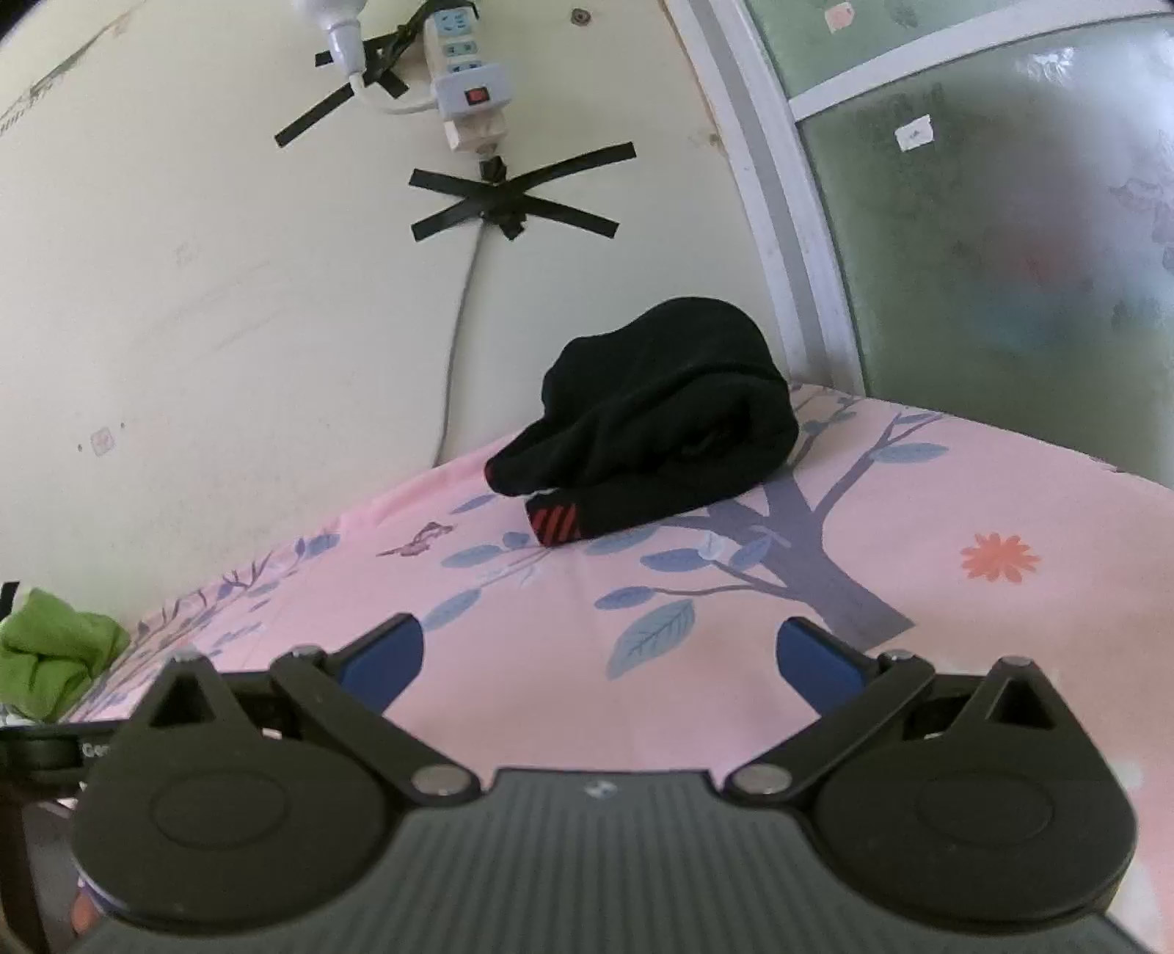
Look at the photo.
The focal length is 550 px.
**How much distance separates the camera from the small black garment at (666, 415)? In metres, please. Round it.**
0.29 metres

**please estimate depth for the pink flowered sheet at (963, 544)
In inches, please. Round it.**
7 inches

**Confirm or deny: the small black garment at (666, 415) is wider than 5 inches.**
Yep

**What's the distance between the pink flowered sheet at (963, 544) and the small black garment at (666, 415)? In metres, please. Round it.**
0.16 metres

